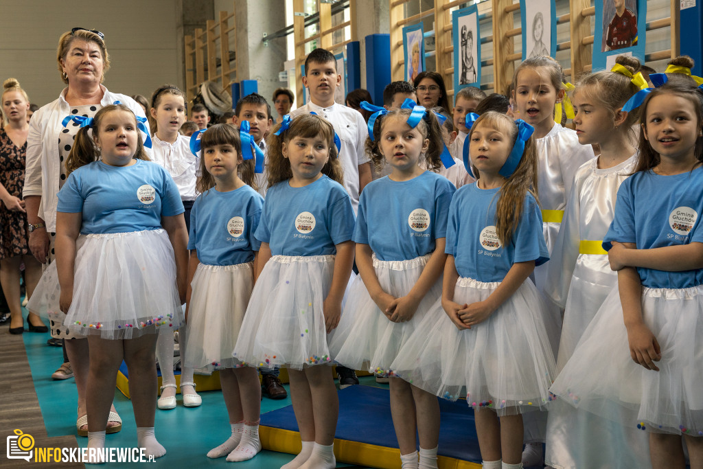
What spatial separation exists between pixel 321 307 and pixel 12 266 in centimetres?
409

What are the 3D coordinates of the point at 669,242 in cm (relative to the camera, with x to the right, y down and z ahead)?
(86, 2, 184)

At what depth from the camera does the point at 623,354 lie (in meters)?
1.86

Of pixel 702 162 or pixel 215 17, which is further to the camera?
pixel 215 17

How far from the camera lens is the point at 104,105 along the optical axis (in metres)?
3.08

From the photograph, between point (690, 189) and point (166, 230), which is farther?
point (166, 230)

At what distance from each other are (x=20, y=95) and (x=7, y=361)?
7.06 ft

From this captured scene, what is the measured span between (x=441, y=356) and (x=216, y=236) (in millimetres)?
1090

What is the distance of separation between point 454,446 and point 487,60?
3.97 meters

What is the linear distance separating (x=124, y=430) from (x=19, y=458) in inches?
21.5

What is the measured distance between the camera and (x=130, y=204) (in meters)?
2.64

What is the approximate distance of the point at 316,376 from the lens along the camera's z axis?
2469 mm

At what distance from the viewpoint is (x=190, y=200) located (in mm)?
4188

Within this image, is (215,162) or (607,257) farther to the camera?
(215,162)

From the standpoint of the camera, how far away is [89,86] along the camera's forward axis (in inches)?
119

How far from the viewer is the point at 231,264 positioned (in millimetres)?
2762

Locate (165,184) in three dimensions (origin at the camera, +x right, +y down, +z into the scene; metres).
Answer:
(-0.76, -0.20, 2.77)

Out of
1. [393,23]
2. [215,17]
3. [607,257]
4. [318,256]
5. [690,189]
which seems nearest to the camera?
[690,189]

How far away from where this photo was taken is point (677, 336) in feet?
5.79

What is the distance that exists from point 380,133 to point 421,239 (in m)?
0.44

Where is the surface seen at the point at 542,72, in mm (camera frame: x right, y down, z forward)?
(689, -584, 2457)

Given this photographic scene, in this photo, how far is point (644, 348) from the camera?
178 centimetres

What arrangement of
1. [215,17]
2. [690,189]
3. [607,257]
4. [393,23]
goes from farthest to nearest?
[215,17], [393,23], [607,257], [690,189]
